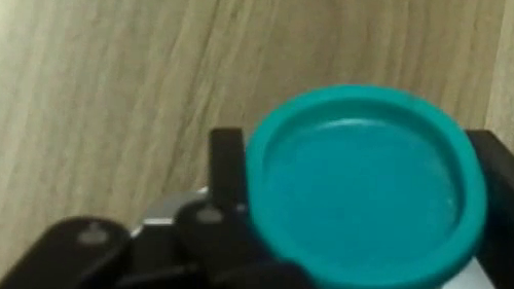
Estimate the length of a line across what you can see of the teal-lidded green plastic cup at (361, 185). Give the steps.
Physical span ~ 4.7 cm
Edges: (279, 107), (455, 273)
Span in pixels = sqrt((455 - 279)**2 + (273 - 107)**2) = 242 px
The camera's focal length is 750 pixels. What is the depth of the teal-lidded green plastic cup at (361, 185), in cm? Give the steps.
Depth = focal length * physical span / span in pixels = 750 * 4.7 / 242 = 14.6 cm
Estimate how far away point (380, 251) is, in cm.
14.4
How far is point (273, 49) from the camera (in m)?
0.24
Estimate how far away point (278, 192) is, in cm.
15.2
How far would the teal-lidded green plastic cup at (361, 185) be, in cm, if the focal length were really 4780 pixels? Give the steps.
Depth = focal length * physical span / span in pixels = 4780 * 4.7 / 242 = 92.8 cm
